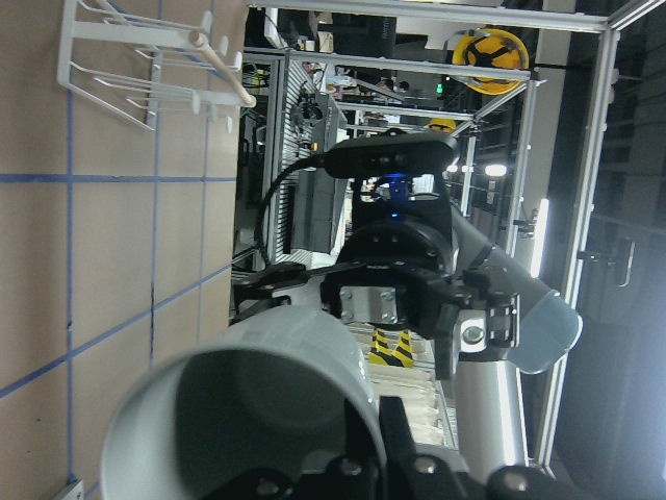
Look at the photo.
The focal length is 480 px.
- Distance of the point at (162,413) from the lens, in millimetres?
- 167 mm
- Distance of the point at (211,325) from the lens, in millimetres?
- 1238 mm
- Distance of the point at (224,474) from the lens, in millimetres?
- 185 mm
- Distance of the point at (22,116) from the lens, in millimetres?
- 522 mm
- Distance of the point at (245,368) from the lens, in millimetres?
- 214 mm
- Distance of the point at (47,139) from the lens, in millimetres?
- 565 mm
